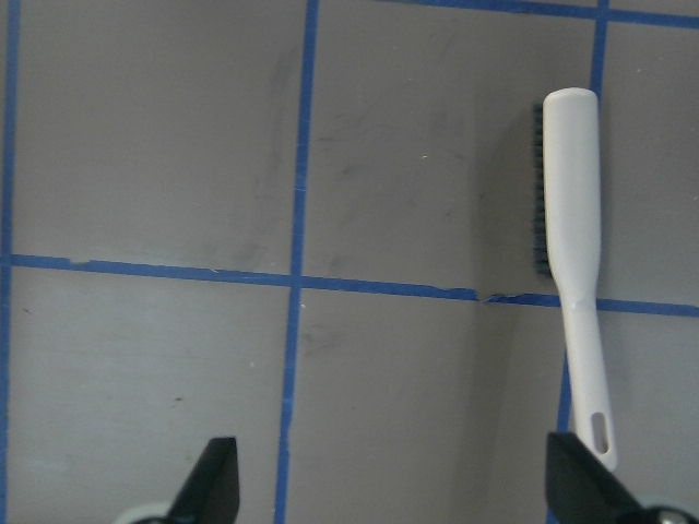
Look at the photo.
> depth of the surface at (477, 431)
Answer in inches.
17.1 inches.
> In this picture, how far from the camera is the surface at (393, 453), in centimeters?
43.7 centimeters.
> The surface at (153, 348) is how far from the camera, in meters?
0.430 meters.
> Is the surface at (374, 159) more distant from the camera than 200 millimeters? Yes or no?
Yes.
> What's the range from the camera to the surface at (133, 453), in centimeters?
43.7 centimeters.
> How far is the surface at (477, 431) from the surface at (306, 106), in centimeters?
31.0 centimeters.
